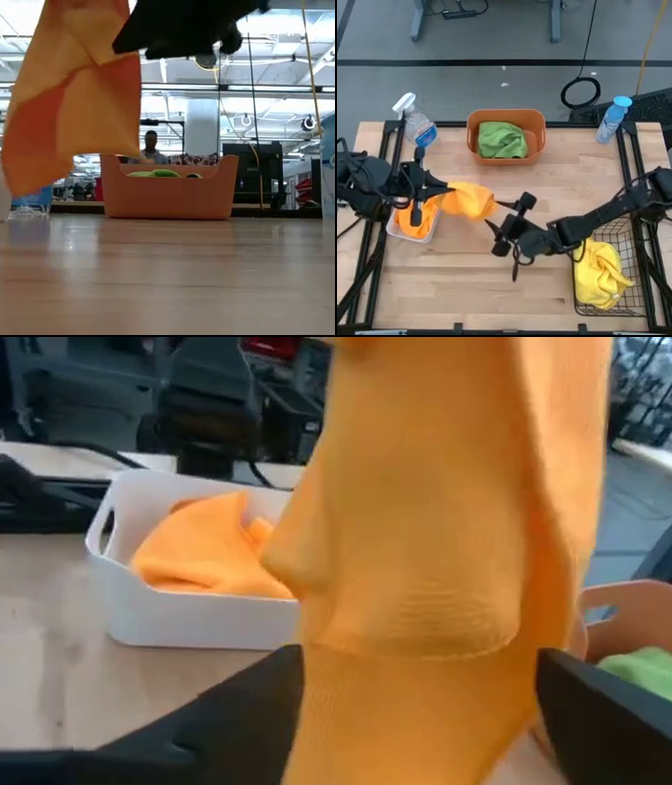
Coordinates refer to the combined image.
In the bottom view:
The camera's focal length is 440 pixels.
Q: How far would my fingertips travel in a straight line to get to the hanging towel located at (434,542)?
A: Roughly 3.0 centimeters.
